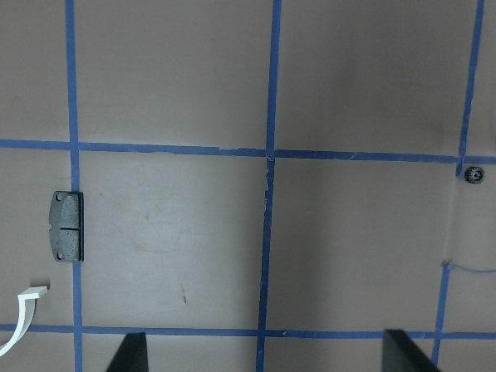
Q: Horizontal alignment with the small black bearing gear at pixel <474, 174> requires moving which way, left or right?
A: right
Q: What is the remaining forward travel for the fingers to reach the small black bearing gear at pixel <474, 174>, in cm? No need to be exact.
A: about 34 cm
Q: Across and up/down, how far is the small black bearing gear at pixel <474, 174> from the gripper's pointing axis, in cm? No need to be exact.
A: 29 cm to the right, then 5 cm up
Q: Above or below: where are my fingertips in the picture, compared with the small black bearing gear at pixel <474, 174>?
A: below
